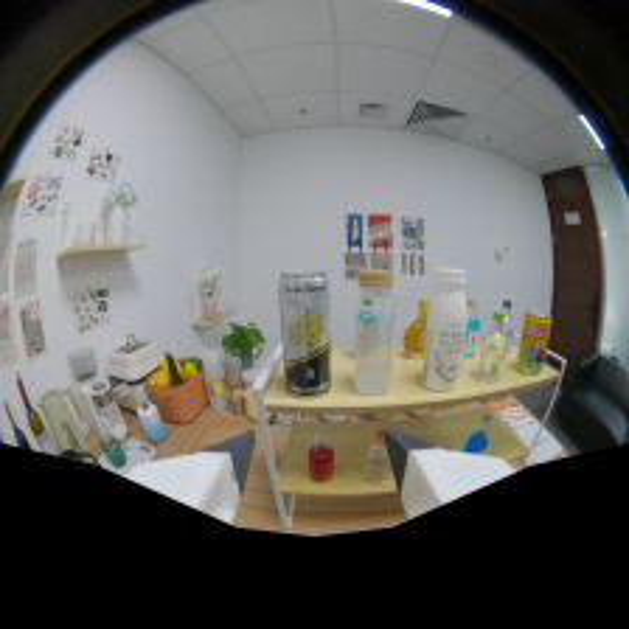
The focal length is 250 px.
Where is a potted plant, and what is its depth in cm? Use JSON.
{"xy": [242, 341], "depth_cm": 146.6}
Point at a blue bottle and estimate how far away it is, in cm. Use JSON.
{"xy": [478, 439], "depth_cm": 28.8}
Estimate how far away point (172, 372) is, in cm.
62.4
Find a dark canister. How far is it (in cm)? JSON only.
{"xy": [304, 335], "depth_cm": 25.8}
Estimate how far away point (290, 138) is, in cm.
181.0
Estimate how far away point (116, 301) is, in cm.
74.7
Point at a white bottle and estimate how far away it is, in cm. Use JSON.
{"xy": [447, 329], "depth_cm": 24.9}
